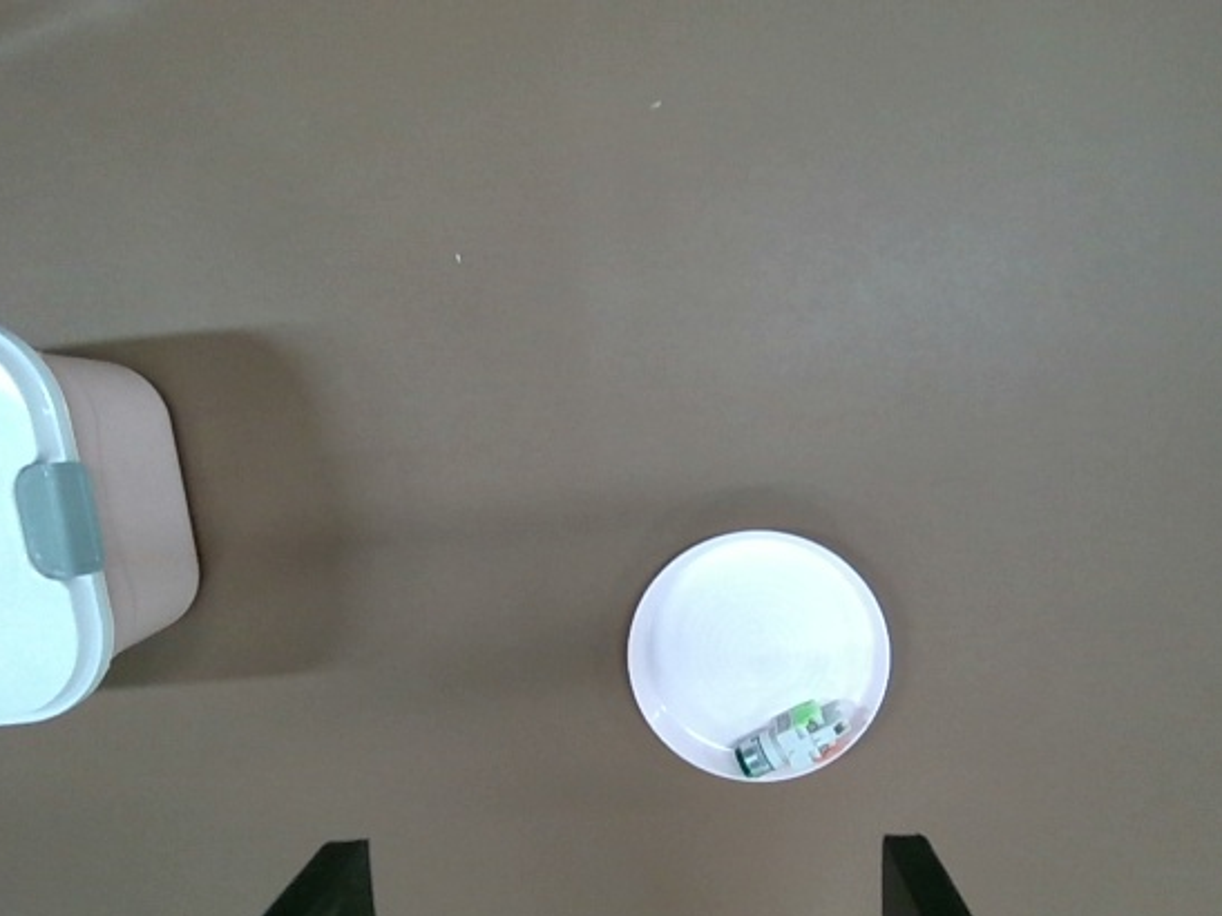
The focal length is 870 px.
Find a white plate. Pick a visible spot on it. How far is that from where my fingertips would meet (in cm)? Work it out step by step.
Where the fingertips would meet: pixel (626, 854), depth ≈ 16.4 cm
White plate: pixel (756, 624), depth ≈ 62.1 cm
Ahead = object depth − fingertip depth = 62.1 − 16.4 = 45.7 cm
Right of the fingertips ≈ 6.3 cm
Down from the fingertips ≈ 0.1 cm
Straight-line distance = √(ahead² + right² + down²) = √(45.7² + 6.3² + 0.1²) = 46.1 cm
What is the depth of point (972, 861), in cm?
64.4
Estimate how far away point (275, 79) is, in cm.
58.3
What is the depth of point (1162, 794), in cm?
62.3
